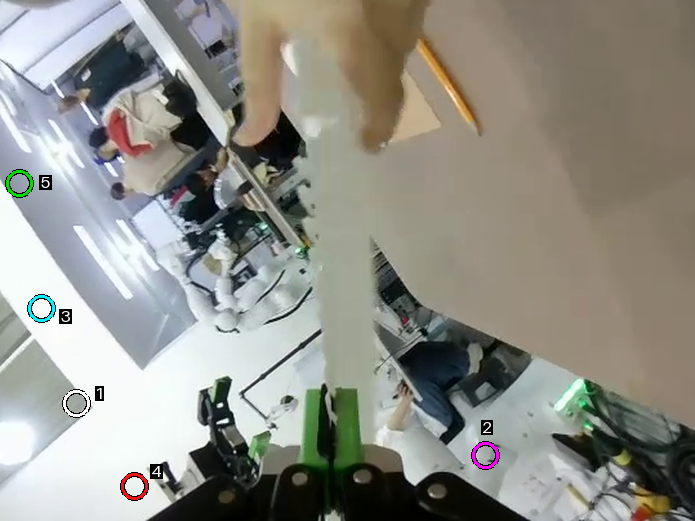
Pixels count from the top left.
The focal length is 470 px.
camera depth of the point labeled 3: 3.82 m
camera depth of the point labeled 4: 3.87 m
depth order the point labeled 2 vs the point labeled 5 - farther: the point labeled 5
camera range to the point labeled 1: 3.96 m
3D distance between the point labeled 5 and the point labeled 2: 4.68 m
